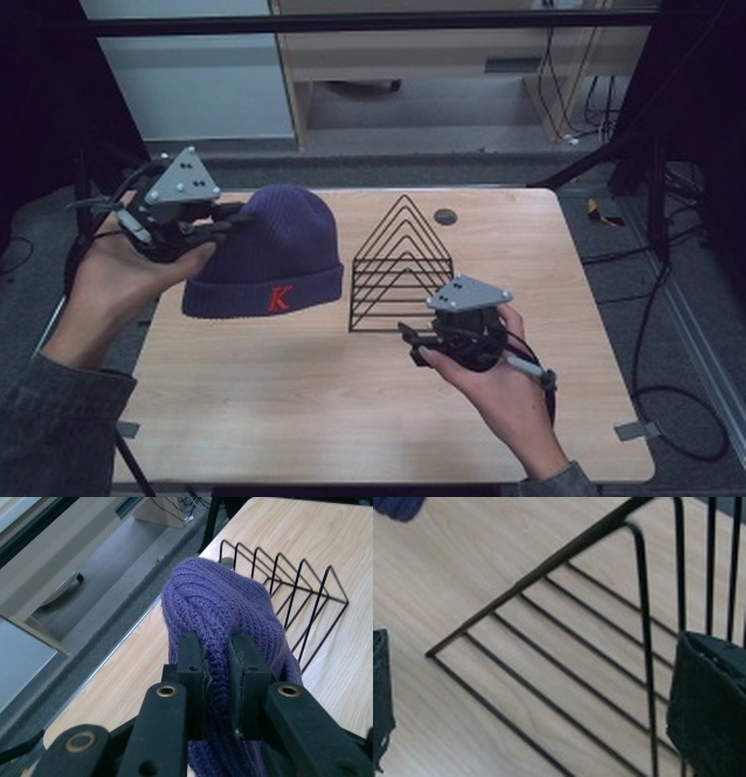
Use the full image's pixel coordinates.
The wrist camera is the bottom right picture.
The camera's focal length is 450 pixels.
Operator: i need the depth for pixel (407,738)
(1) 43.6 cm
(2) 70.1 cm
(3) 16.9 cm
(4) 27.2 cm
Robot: 4
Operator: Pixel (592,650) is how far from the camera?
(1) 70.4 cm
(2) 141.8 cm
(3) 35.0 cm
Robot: 3
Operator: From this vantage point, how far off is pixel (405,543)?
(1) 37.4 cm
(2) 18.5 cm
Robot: 1
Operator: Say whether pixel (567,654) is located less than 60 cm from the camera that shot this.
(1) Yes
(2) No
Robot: 1
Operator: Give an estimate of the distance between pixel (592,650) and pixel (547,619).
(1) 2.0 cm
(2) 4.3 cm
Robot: 2
